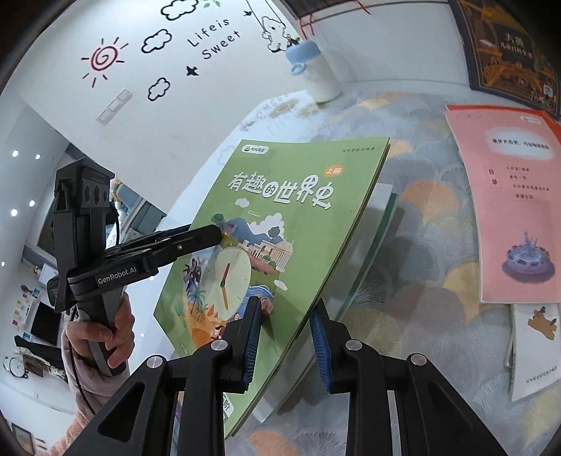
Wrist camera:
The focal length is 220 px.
Taking depth into account, the spot at (155, 196) and the spot at (248, 186) are 128.3 centimetres apart.
The depth of the spot at (248, 186) is 18.3 centimetres.
Looking through the camera, the spot at (163, 152) is about 109.2 centimetres away.
